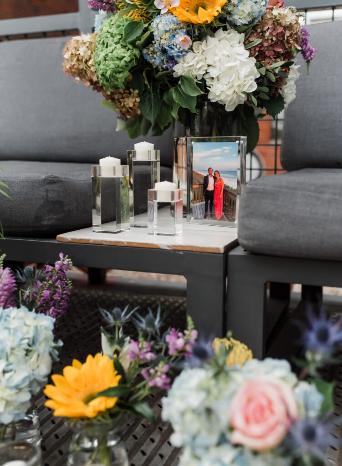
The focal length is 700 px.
What is the Euclidean distance between the floral arrangement near x=119, y=374 and the yellow sunflower near x=83, y=388, in mm? A rough figure will do. Leave out the unit.

61

Checking: how far is the clear acrylic photo frame near x=232, y=197 from my camera right now, in mm? A rough figure will do. Leave out the unit.

1368

What depth would a depth sensor at the camera report for the yellow sunflower near x=83, y=388, in mm? A rough figure will do. Leave out the unit.

1011

When you look at this photo, can you tell me which of the two, the white hydrangea near x=198, y=407 or the floral arrangement near x=119, y=374, is positioned farther away from the camera that took it?

floral arrangement

which of the printed photograph of couple and the point at x=305, y=239 does the camera see from farther away

printed photograph of couple

